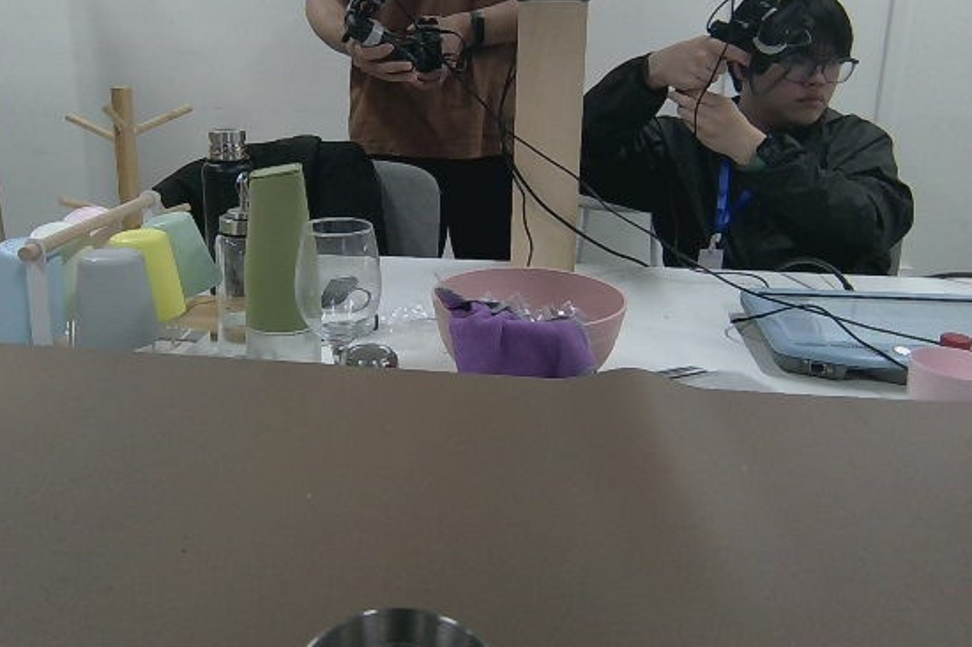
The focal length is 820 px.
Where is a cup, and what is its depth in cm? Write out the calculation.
Pixel: (152, 243)
Edges: (132, 231), (185, 310)
Size in the image = √((185 − 132)² + (310 − 231)²) = 95 px
Physical size ≈ 9.6 cm
Depth = focal length × physical size ÷ size in the image = 820 × 9.6 ÷ 95 = 82.9 cm
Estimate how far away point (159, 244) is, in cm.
80.8
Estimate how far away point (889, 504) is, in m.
0.457
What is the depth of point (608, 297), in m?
0.862
